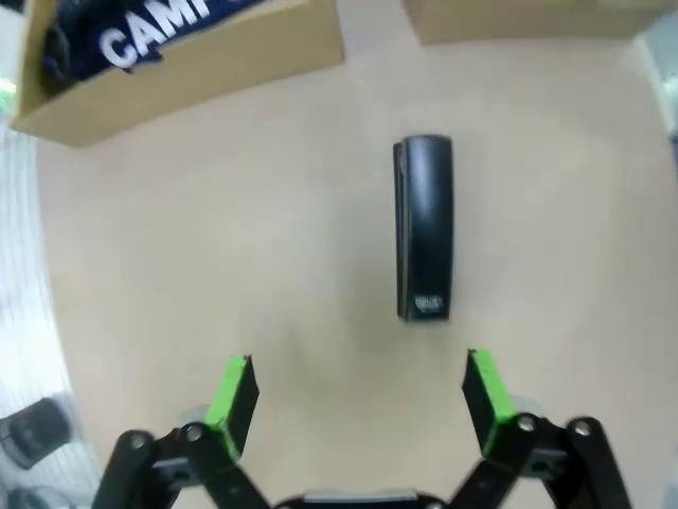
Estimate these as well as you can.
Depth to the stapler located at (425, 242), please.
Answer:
Approximately 216 mm.
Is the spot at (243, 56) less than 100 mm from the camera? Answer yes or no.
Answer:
No.
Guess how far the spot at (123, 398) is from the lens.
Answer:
Approximately 272 mm.
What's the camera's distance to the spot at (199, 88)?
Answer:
The depth is 240 mm.
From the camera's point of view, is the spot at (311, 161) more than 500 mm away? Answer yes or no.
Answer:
No.
